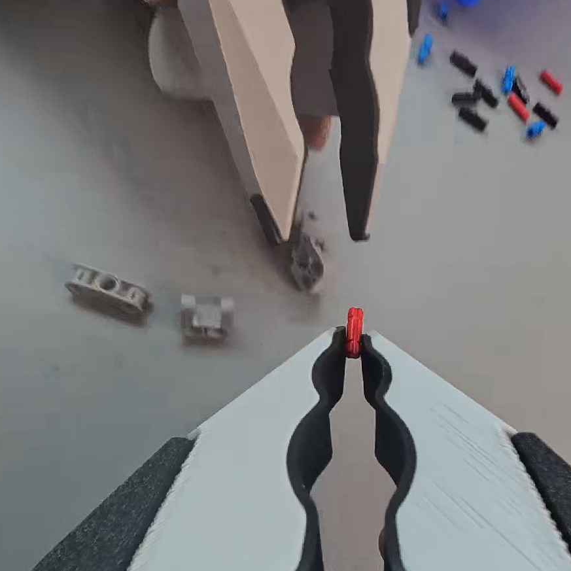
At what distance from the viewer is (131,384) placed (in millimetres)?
168

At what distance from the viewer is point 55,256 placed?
18.7cm

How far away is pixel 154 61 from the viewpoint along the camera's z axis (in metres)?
0.191

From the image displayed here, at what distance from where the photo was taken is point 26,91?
220mm

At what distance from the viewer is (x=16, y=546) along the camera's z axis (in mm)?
138

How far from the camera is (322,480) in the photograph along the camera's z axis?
0.162m

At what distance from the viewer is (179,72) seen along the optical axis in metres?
0.181

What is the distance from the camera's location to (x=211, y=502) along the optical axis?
0.260ft
